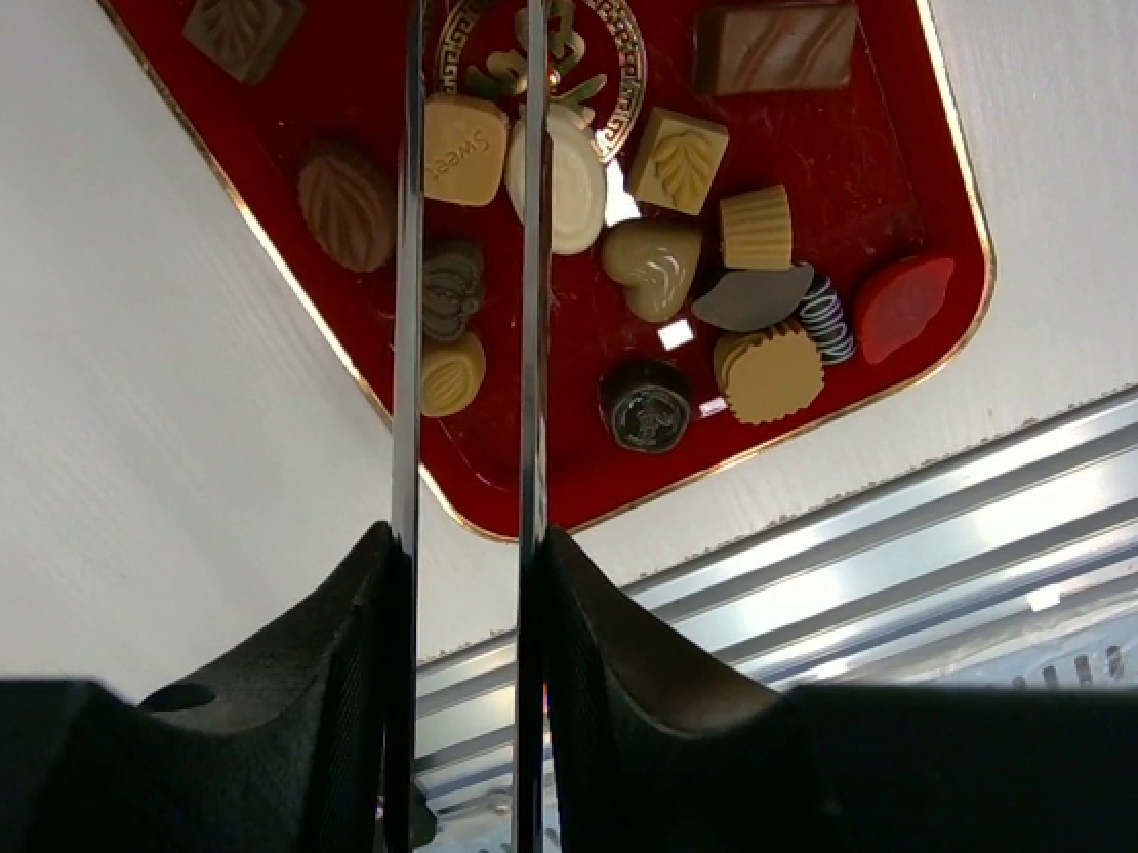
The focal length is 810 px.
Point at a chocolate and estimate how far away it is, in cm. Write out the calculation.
Position in the image: (761, 46)
Opposite edges: (696, 53), (851, 43)
Size in pixels = sqrt((851 - 696)^2 + (53 - 43)^2) = 155 px
Real size: about 3.6 cm
Depth = focal length * real size / size in pixels = 810 * 3.6 / 155 = 18.8 cm
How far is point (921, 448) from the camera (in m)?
0.260
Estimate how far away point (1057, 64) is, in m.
0.206
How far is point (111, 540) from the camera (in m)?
0.287
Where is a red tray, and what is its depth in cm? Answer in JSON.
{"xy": [872, 163], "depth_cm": 21.5}
